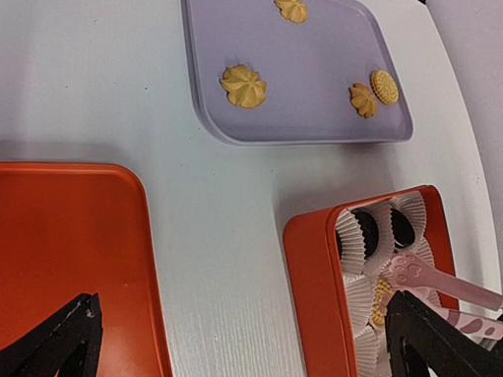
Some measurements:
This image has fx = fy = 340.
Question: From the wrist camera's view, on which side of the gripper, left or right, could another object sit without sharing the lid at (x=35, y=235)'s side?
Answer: right

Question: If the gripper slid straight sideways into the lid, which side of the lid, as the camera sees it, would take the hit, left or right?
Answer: right

